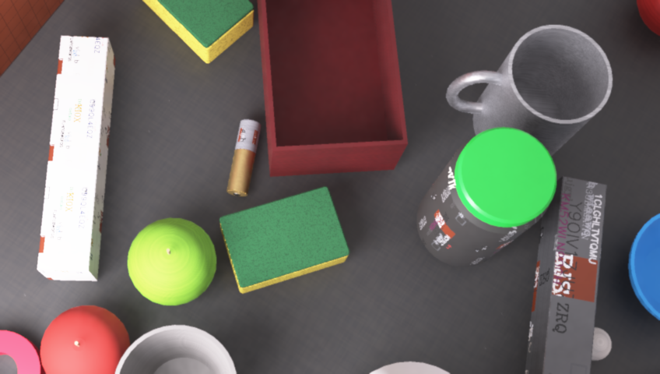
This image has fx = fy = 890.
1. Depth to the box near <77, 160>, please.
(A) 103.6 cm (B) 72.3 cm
(B) 72.3 cm
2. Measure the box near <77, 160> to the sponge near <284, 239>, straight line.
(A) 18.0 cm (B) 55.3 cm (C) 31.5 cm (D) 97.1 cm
(A) 18.0 cm
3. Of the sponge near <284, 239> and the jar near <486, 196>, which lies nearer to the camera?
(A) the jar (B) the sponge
(A) the jar
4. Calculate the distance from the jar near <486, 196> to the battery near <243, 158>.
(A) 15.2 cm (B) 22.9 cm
(B) 22.9 cm
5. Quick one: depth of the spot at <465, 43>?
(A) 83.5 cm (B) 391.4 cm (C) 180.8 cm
(A) 83.5 cm
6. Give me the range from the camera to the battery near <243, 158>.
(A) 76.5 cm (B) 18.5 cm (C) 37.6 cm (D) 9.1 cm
(A) 76.5 cm
